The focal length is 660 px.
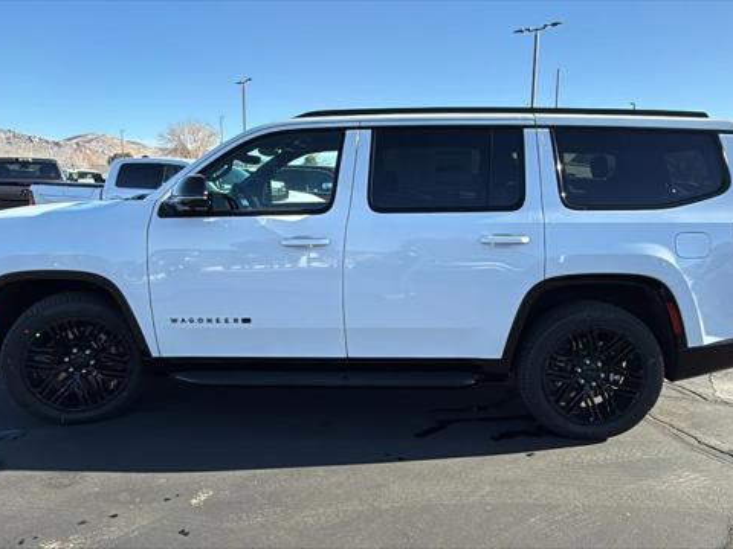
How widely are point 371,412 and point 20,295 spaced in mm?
2549

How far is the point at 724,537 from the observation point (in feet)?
10.2

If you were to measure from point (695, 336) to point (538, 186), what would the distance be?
1.36m

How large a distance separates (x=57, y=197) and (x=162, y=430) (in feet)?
23.7

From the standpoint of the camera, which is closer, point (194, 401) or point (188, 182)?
point (188, 182)

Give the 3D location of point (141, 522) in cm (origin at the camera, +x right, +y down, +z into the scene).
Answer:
(-110, 122, 323)

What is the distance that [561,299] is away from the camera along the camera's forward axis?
426 centimetres

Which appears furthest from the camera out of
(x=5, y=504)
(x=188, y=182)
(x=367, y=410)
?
(x=367, y=410)

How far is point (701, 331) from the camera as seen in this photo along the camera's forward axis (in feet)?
13.4

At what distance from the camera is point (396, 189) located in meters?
4.15

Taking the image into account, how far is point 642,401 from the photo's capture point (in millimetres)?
4190

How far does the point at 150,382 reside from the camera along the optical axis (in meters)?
5.21

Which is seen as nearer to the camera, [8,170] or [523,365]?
[523,365]

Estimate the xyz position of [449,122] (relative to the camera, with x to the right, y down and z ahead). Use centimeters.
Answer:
(53, -98, 421)

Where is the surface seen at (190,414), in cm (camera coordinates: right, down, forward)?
(-127, 100, 473)

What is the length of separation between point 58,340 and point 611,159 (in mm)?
3799

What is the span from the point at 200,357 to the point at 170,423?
62cm

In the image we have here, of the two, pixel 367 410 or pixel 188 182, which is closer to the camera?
pixel 188 182

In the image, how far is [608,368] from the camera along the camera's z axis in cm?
423

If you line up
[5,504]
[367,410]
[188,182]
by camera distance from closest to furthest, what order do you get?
[5,504] → [188,182] → [367,410]

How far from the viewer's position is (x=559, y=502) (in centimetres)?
343

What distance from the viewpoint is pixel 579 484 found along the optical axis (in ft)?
12.0

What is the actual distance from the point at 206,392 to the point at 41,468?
1.54m
